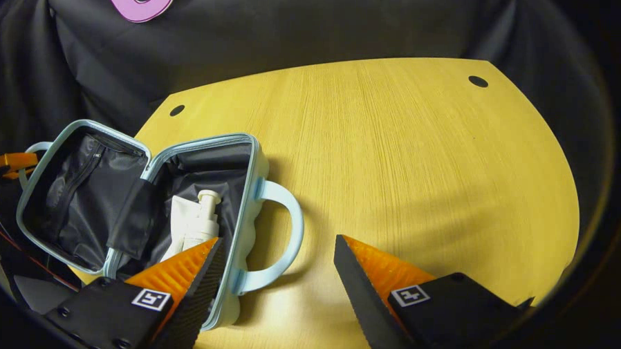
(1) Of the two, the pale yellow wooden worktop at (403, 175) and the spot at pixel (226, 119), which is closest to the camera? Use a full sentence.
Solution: Between the pale yellow wooden worktop at (403, 175) and the spot at pixel (226, 119), the one that comes first in depth is the pale yellow wooden worktop at (403, 175).
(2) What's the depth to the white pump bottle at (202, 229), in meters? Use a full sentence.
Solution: The camera is separated from the white pump bottle at (202, 229) by 0.28m.
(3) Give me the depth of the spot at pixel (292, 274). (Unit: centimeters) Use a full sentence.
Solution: The estimated depth of the spot at pixel (292, 274) from the camera is 26cm.
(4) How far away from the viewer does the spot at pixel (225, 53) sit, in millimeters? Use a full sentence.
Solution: Seen from the camera, the spot at pixel (225, 53) lies at a depth of 522mm.
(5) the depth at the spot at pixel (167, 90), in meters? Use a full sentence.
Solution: From the viewpoint of this photo, the spot at pixel (167, 90) is 0.63m away.
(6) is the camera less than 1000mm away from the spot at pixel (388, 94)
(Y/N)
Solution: Y.
